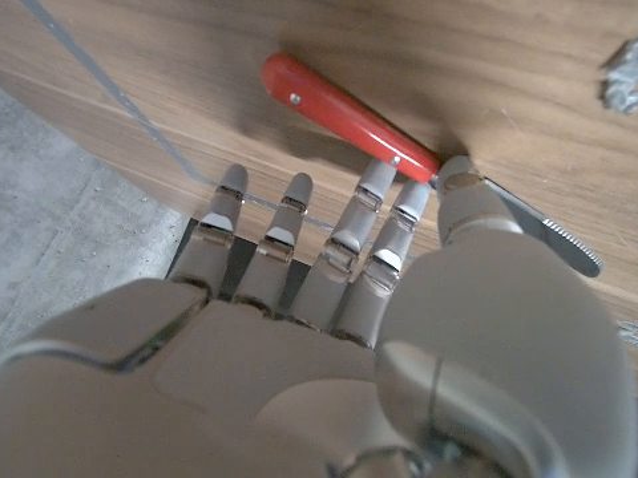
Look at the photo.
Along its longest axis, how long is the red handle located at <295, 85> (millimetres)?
Around 84 mm long.

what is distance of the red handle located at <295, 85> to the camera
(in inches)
Approximately 4.8 in.

